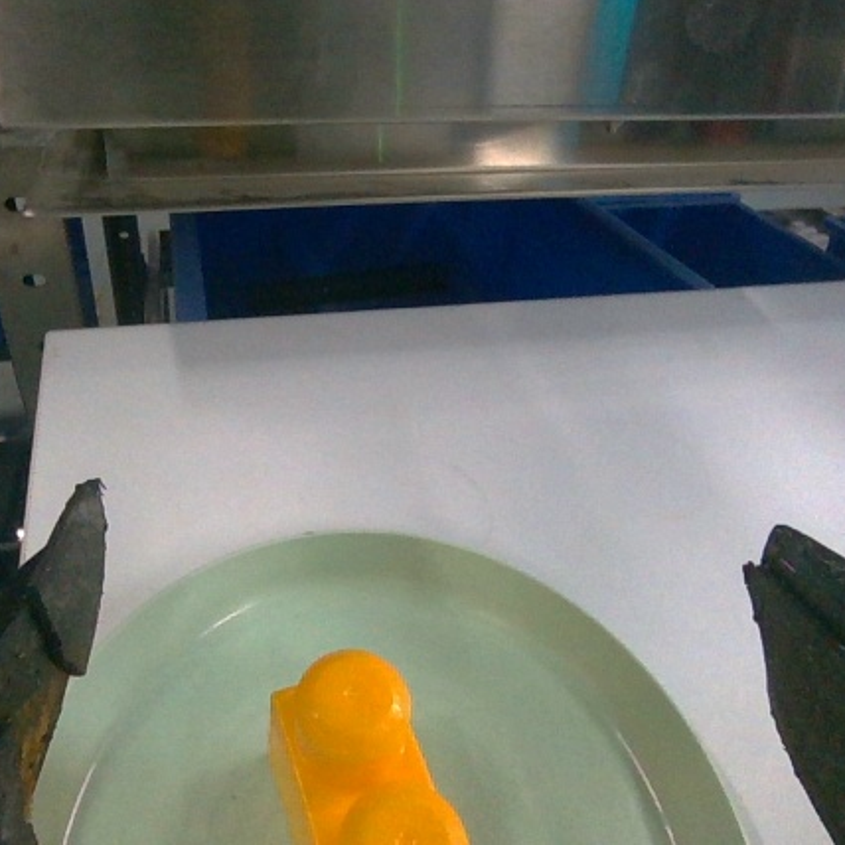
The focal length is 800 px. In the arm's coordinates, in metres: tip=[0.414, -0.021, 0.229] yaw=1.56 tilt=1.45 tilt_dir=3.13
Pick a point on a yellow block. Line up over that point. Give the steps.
Yellow block: at (344, 755)
Where the gripper would land: below the image
Gap right in the image ~ -0.005 m
Gap up in the image ~ 0.022 m
Image right, in the arm's axes = (cos(yaw), sin(yaw)) = (cos(1.56), sin(1.56)) = (0.011, 1.000)
Image up, in the arm's axes = (-sin(yaw), cos(yaw)) = (-1.000, 0.011)
Move = gap right * image right + gap up * image up = -0.005 * (0.011, 1.000) + 0.022 * (-1.000, 0.011) = (-0.022, -0.005) m
Goal = tip + move = (0.414, -0.021) + (-0.022, -0.005) = (0.392, -0.026) m
Length of the move = sqrt((-0.022)**2 + (-0.005)**2) = 0.023 m
Lined up before moving (within 0.02 m)? 0.023 >= 0.02, so no
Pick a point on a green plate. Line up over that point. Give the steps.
Green plate: at (555, 745)
Where the gripper would land: below the image
Gap right in the image ~ 0.058 m
Gap up in the image ~ 0.053 m
Image right, in the arm's axes = (cos(yaw), sin(yaw)) = (cos(1.56), sin(1.56)) = (0.011, 1.000)
Image up, in the arm's axes = (-sin(yaw), cos(yaw)) = (-1.000, 0.011)
Move = gap right * image right + gap up * image up = 0.058 * (0.011, 1.000) + 0.053 * (-1.000, 0.011) = (-0.052, 0.059) m
Goal = tip + move = (0.414, -0.021) + (-0.052, 0.059) = (0.362, 0.038) m
Length of the move = sqrt((-0.052)**2 + 0.059**2) = 0.079 m
Lined up before moving (within 0.02 m)? 0.079 >= 0.02, so no
